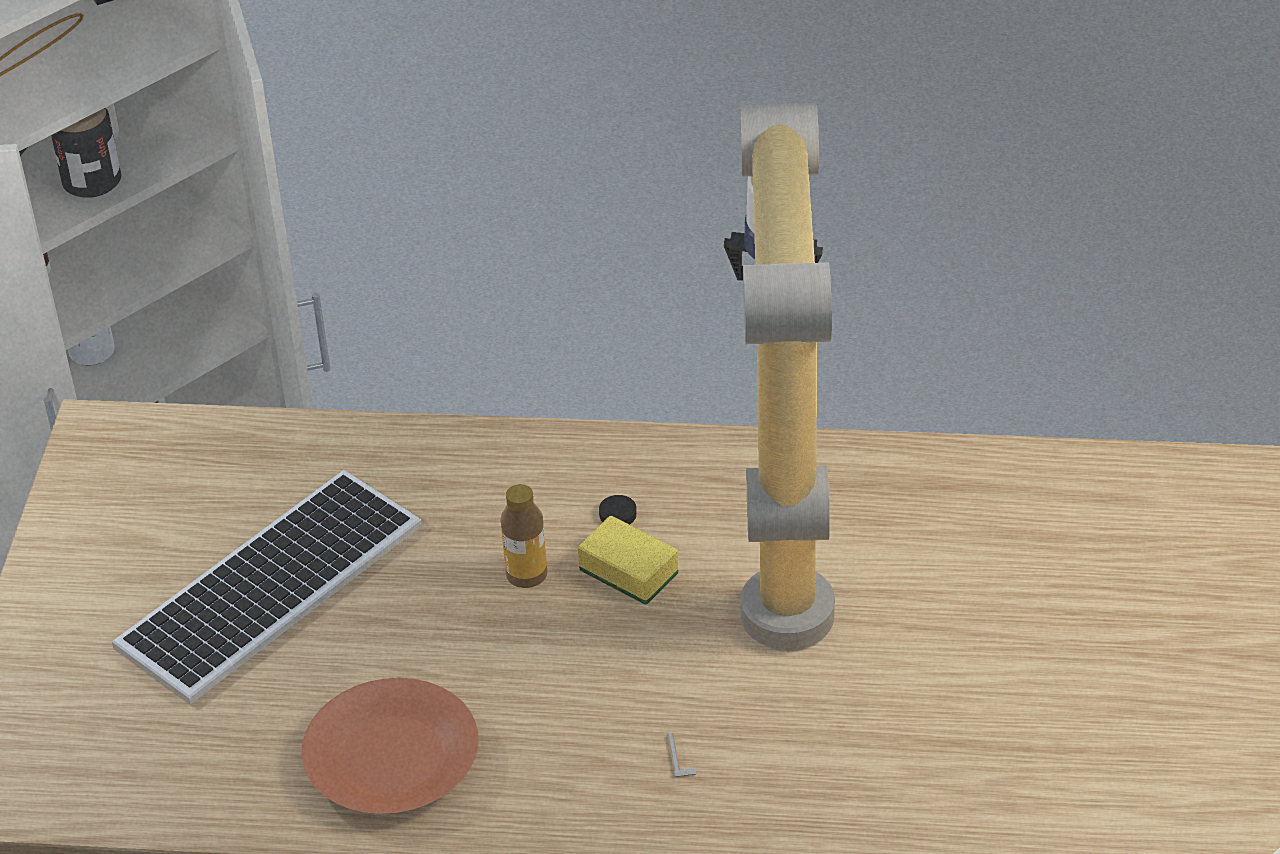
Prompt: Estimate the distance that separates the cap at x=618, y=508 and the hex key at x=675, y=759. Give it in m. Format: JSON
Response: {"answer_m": 0.38}

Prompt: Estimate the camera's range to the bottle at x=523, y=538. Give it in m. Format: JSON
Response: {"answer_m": 3.16}

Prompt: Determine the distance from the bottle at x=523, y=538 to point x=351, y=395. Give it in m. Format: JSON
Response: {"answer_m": 1.56}

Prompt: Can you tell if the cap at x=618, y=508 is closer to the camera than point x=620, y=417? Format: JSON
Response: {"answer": true}

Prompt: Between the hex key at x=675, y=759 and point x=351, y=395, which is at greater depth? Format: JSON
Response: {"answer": "point x=351, y=395"}

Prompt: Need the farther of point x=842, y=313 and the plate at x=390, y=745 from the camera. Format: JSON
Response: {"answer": "point x=842, y=313"}

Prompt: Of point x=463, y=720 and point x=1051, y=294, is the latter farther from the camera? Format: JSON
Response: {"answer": true}

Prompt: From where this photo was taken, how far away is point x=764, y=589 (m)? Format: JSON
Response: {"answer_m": 3.11}

